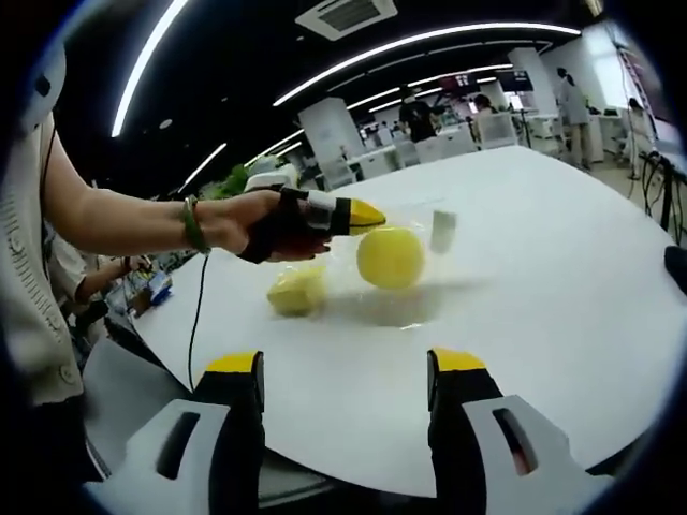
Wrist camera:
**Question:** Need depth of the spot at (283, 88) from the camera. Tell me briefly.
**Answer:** Approximately 337.6 cm.

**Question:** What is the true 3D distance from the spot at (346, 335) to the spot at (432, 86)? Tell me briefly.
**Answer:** Approximately 645.5 cm.

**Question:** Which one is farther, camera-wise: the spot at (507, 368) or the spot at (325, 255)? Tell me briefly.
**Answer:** Farther: the spot at (325, 255)

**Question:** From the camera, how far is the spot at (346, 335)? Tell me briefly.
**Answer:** Maybe 26.7 cm.

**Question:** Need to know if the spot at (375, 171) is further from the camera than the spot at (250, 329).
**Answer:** Yes.

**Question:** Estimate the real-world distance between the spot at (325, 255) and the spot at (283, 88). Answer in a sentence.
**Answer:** My estimate is 443.8 cm.

